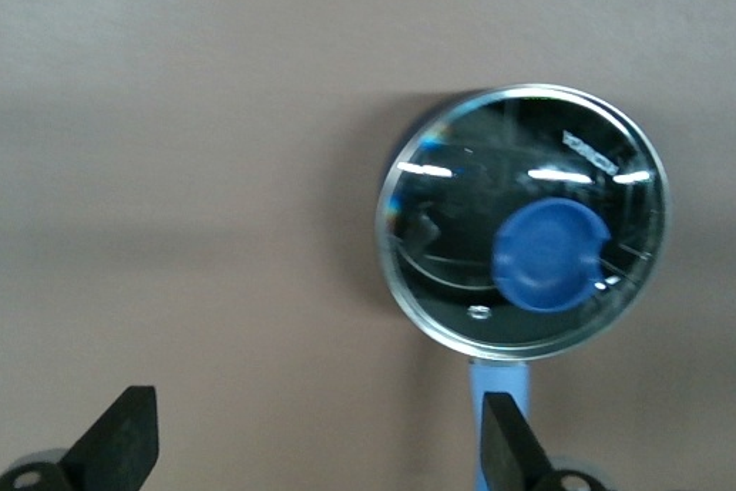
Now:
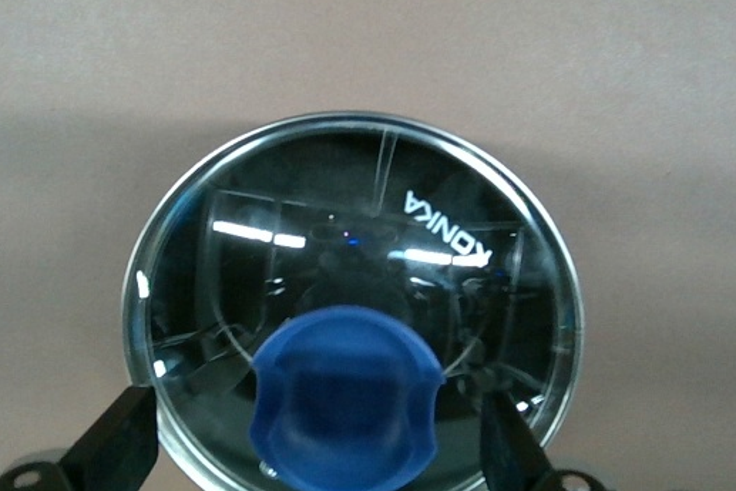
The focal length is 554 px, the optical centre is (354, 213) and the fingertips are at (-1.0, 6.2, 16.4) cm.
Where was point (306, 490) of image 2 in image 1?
[530, 305]
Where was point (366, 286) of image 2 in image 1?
[546, 191]
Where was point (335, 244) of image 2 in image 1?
[524, 166]
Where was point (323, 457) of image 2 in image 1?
[538, 288]
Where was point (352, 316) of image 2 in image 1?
[555, 203]
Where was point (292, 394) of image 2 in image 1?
[519, 255]
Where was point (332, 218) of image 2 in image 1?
[520, 151]
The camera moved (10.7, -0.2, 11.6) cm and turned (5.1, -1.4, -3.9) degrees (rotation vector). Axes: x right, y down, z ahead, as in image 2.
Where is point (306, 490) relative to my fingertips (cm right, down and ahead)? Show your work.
Match in image 1: (530, 305)
Lens distortion: small
Corrected for the turn = (530, 305) rotated by (-5.1, 1.4, 3.9) degrees = (540, 370)
Shift in x = 540 − 306 = 234 px
Pixels from centre = 540 − 354 = 186 px
Depth = (focal length × move right − pixels from centre × move ahead) / shift = (554 × 10.7 − 186 × 11.6) / 234 = (5927.8 − 2157.6) / 234 = 3770.2 / 234 = 16.1 cm
Right of the camera = (x − centre x) × depth / focal length = (306 − 354) × 16.1 / 554 = -1.4 cm
Down from the camera = (y − centre y) × depth / focal length = (490 − 213) × 16.1 / 554 = 8.1 cm
From the fingertips = (right, down, depth) − fingertips = (-1.4, 8.1, 16.1) − (-1.0, 6.2, 16.4) = (-0.4, 1.9, -0.3) cm
Between the fingers? no
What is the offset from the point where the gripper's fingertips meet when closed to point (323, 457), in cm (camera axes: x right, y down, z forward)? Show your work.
Match in image 1: (538, 288)
Lens distortion: small
Corrected for the turn = (538, 288) rotated by (-5.1, 1.4, 3.9) degrees = (549, 353)
Shift in x = 549 − 323 = 226 px
Pixels from centre = 549 − 354 = 195 px
Depth = (focal length × move right − pixels from centre × move ahead) / shift = (554 × 10.7 − 195 × 11.6) / 226 = (5927.8 − 2262) / 226 = 3665.8 / 226 = 16.2 cm
Right of the camera = (x − centre x) × depth / focal length = (323 − 354) × 16.2 / 554 = -0.9 cm
Down from the camera = (y − centre y) × depth / focal length = (457 − 213) × 16.2 / 554 = 7.1 cm
From the fingertips = (right, down, depth) − fingertips = (-0.9, 7.1, 16.2) − (-1.0, 6.2, 16.4) = (0.1, 0.9, -0.2) cm
Between the fingers? yes
